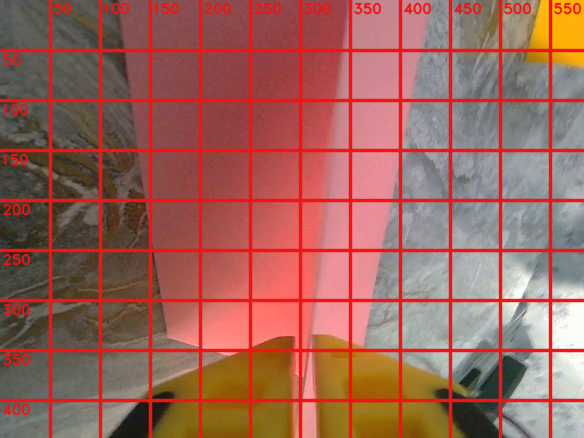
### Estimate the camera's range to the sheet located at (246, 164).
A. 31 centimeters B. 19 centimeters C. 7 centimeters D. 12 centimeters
C.

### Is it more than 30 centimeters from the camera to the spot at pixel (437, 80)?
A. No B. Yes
A.

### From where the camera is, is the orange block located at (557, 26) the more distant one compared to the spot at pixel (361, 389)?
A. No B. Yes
B.

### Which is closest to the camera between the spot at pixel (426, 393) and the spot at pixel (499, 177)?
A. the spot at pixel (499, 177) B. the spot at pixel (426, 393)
B.

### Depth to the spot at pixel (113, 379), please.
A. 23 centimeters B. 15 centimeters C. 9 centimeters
C.

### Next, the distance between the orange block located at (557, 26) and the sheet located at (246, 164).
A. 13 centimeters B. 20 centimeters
B.

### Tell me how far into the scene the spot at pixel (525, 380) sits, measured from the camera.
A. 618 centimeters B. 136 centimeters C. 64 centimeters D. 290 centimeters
C.

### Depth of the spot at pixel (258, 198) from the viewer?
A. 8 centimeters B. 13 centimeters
A.

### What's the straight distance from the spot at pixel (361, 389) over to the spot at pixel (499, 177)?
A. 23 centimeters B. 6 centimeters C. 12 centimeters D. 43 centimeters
A.

